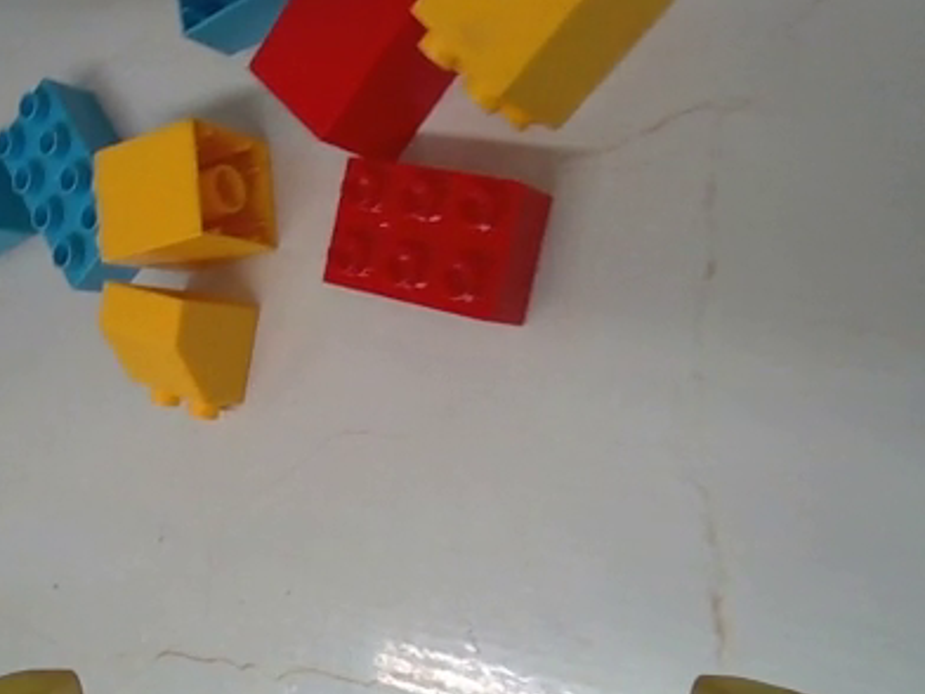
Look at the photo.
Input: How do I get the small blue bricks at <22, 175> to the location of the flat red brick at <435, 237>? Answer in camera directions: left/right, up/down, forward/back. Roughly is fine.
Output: Right 13 cm, then down 3 cm, then back 8 cm.
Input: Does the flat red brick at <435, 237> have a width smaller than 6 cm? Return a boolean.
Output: True
